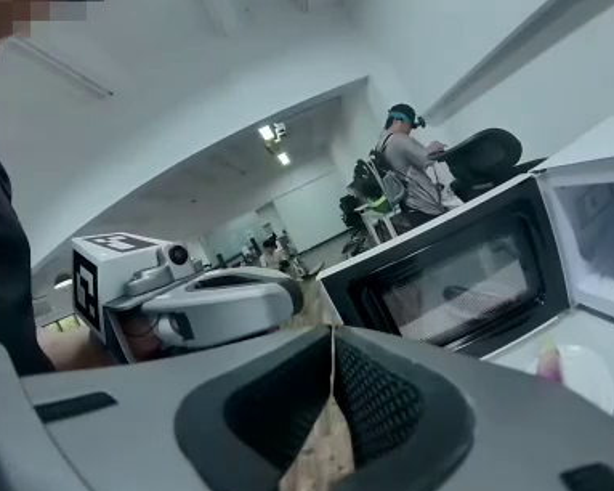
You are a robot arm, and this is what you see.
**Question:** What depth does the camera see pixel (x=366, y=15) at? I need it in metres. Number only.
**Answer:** 1.685

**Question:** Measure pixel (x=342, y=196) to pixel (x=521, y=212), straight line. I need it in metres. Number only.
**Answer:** 4.440

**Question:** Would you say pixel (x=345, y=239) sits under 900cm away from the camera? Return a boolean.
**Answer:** true

